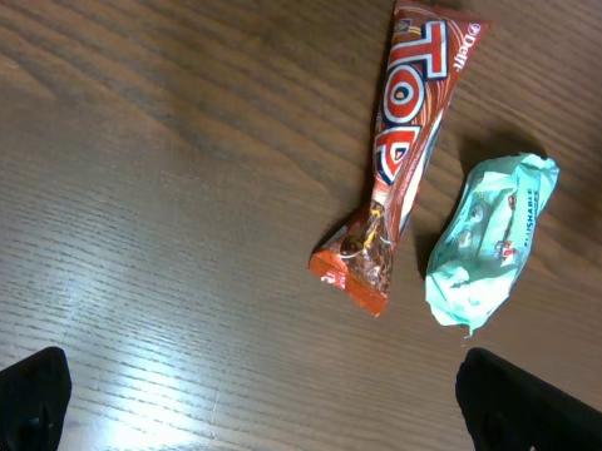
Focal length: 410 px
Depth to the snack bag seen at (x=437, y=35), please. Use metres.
It's 0.214 metres away.
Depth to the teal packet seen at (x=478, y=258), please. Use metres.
It's 0.243 metres away.
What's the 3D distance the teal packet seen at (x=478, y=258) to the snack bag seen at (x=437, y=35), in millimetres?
Just about 129 millimetres.
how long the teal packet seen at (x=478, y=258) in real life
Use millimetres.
It's 113 millimetres long.
